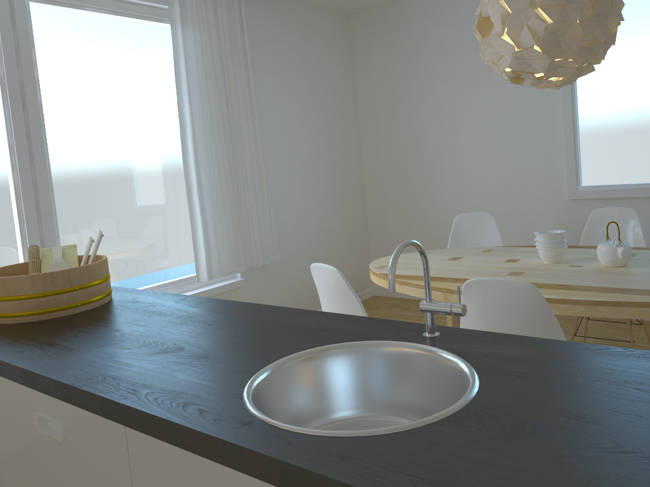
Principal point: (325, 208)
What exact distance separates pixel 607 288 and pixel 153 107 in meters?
2.88

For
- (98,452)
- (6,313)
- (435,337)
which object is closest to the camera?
(98,452)

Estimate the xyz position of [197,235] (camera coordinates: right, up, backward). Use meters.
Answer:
(-0.86, -0.19, -3.80)

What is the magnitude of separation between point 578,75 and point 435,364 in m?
1.99

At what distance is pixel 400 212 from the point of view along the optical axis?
17.2 ft

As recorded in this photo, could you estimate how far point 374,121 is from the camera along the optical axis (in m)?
5.29

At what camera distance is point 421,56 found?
4.91 m

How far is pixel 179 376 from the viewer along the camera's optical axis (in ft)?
3.54

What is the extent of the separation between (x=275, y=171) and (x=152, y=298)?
2.75 metres

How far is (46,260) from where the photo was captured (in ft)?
6.36

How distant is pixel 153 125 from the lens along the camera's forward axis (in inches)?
147

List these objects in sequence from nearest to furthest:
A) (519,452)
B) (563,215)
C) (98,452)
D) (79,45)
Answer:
(519,452) < (98,452) < (79,45) < (563,215)

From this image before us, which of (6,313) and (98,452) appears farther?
(6,313)

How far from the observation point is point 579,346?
3.43 feet

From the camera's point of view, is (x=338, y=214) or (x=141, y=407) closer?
(x=141, y=407)

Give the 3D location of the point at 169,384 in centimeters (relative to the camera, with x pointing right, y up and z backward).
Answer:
(-29, -33, -104)

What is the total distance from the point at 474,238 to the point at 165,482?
3269 millimetres

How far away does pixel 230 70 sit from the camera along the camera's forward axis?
13.3 ft

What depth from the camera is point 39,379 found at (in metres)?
1.17

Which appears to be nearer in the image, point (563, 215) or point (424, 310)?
point (424, 310)

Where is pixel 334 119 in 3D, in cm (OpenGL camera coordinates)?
(9, 81, -510)

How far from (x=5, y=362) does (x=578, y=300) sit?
6.28ft

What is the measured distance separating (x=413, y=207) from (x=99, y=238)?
3.51 meters
